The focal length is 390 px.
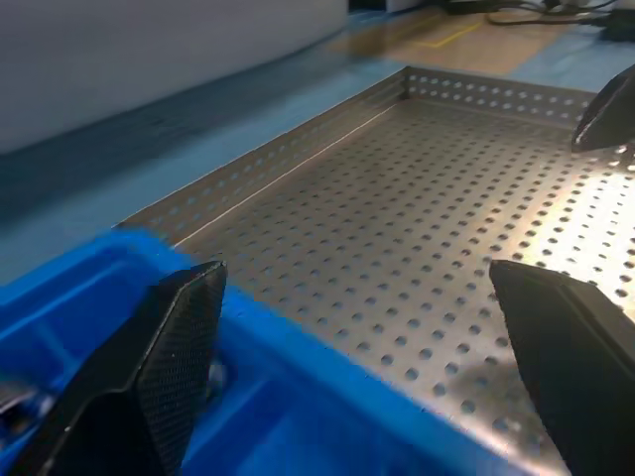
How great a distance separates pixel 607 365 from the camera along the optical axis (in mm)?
63

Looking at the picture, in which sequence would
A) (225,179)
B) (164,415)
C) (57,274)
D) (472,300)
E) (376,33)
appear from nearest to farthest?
(164,415) < (57,274) < (472,300) < (225,179) < (376,33)

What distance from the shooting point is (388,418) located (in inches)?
4.92

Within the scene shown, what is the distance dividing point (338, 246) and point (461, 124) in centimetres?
24.0

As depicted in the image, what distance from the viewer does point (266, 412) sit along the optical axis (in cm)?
16.2

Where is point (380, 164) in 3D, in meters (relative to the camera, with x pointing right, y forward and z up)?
(0.055, 0.358, 0.071)

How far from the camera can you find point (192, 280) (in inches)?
3.35

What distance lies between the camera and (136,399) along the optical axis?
0.058m

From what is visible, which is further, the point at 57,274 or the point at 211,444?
the point at 57,274

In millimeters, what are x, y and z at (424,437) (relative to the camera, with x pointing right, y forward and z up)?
(32, 119, -61)

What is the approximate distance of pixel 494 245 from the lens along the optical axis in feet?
0.884

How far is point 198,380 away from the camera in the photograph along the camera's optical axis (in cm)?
8.2

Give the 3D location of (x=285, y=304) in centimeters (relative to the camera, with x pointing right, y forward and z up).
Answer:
(-2.1, 23.3, -3.9)

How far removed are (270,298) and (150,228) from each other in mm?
104

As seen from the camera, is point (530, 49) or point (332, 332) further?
point (530, 49)

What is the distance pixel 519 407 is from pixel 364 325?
85 millimetres

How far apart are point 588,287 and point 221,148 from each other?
0.384 m

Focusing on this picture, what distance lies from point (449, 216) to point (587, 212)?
10.5 centimetres

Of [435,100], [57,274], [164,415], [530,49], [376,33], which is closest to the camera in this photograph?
[164,415]

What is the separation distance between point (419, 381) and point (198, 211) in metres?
0.197

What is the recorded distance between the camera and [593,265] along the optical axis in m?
0.250

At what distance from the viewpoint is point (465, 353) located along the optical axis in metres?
0.206

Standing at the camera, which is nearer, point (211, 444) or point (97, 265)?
point (211, 444)
